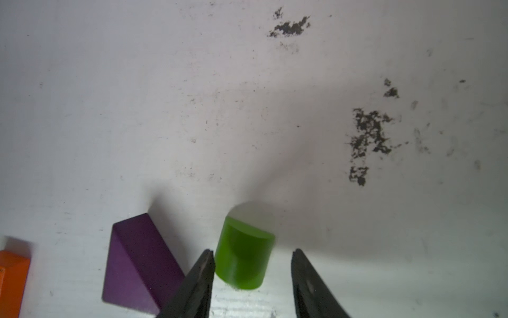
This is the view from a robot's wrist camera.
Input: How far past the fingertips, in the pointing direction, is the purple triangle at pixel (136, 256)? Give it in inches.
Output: 0.3 inches.
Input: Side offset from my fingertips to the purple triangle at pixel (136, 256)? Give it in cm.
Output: Left by 6.9 centimetres.
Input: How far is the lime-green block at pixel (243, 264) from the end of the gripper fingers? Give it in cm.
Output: 1.5 centimetres.
